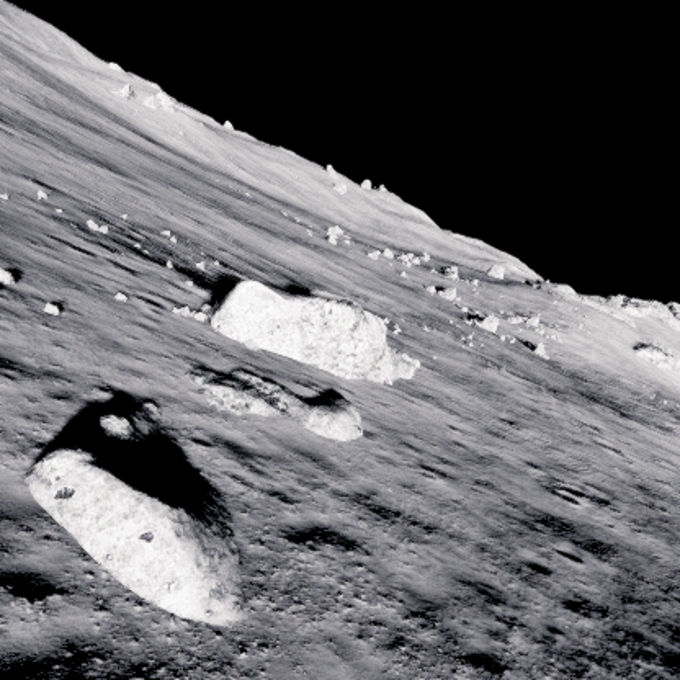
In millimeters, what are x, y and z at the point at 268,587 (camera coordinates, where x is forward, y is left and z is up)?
(6534, 913, -3235)

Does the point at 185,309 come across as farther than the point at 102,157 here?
No

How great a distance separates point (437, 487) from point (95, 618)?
27.3 ft

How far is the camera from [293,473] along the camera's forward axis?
967 centimetres

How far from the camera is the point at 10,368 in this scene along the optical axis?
9033 mm

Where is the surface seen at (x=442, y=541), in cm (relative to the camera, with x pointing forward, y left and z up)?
(960, -199, -393)

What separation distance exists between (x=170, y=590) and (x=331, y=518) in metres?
3.51

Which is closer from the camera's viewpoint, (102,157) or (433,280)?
(102,157)

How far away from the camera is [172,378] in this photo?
11240 millimetres

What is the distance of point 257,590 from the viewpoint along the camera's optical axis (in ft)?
21.0

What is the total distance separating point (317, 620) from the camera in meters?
6.30

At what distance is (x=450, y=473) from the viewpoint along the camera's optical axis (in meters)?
13.3

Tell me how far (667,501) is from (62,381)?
22250 mm

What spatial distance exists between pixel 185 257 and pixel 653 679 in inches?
816

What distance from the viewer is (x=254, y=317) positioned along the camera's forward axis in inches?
602

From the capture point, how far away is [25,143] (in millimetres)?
29316

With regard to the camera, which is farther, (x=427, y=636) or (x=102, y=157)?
(x=102, y=157)

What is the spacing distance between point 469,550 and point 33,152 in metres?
28.2

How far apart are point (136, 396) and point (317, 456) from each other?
365 cm

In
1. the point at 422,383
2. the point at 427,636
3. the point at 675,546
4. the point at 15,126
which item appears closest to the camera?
the point at 427,636

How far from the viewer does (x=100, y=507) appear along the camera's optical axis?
20.4 feet

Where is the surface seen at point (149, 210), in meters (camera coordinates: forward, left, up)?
(28.47, 9.49, 6.33)

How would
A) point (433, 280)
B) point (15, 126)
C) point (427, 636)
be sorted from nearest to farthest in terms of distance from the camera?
point (427, 636) < point (15, 126) < point (433, 280)
